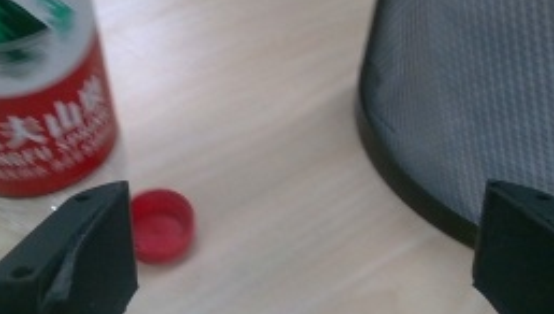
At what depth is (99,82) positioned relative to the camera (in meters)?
0.163

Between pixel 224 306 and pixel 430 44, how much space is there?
0.434 ft

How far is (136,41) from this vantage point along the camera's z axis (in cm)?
29.9

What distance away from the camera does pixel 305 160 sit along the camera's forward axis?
245mm

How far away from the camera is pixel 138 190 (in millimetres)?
221

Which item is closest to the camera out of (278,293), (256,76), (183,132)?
(278,293)

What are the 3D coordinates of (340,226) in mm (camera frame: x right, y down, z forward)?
(30, 33, 219)

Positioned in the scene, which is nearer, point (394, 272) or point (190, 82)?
point (394, 272)

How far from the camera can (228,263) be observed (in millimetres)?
199

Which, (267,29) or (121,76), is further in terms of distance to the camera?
(267,29)

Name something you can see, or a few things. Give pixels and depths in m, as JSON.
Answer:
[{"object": "bottle", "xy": [5, 82], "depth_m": 0.134}, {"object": "red cap", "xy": [162, 222], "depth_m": 0.207}]

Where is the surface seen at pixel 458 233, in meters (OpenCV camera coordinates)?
(0.084, 0.036, 0.218)

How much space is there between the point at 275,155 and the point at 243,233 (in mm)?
51

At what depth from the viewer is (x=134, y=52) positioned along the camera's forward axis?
0.957ft

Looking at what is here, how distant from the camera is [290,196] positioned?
0.748 ft

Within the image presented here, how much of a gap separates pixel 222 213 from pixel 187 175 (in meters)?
0.029

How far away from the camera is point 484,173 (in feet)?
0.629

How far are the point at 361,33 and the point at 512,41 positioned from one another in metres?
0.183
